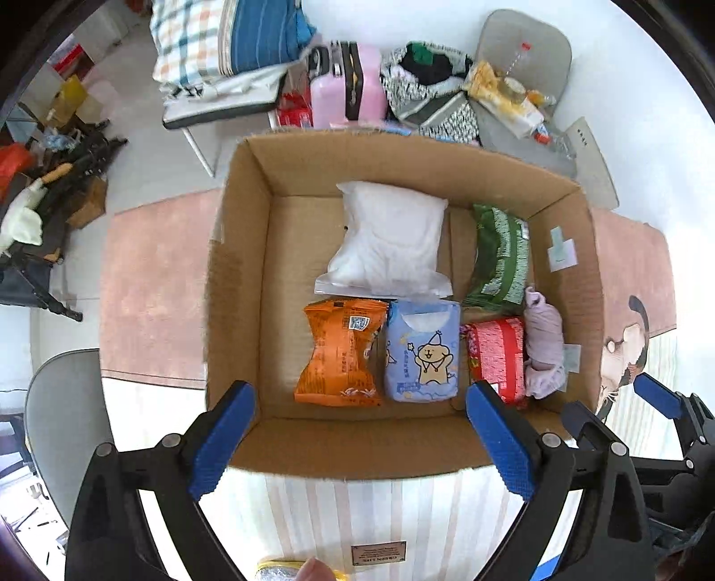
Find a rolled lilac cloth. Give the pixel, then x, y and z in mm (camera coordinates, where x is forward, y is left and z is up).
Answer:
[542,349], at (231, -186, -50)

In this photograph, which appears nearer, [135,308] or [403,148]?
[403,148]

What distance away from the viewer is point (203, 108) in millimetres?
587

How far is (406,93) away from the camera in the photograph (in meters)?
0.635

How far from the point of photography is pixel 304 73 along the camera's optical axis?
639mm

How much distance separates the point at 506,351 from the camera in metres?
0.243

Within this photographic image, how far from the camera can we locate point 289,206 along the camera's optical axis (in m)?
0.275

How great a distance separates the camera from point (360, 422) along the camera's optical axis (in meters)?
0.252

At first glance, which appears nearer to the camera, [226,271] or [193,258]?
[226,271]

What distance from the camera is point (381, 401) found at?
0.244m

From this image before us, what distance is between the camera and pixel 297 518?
0.250 meters

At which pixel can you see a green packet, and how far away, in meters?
[500, 259], 0.241 meters

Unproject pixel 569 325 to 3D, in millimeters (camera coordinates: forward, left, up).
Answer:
(230, -226, -28)

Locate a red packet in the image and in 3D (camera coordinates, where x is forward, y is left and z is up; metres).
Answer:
(498, 357), at (0.243, -0.139, -0.058)

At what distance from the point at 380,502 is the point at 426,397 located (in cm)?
15.2

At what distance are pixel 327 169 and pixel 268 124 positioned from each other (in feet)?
3.760

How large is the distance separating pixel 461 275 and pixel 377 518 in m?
0.304

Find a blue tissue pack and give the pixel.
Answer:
(422, 352)

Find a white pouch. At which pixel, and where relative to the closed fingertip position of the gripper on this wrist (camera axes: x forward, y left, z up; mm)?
(389, 241), offset (97, -26, 83)

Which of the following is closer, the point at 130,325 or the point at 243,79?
the point at 130,325

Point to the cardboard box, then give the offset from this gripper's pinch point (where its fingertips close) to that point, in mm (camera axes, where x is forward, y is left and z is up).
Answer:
[357, 447], offset (69, 0, -84)

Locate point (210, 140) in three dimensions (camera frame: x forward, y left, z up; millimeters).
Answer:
(1019, 705, 757)

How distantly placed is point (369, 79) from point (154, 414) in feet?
2.785
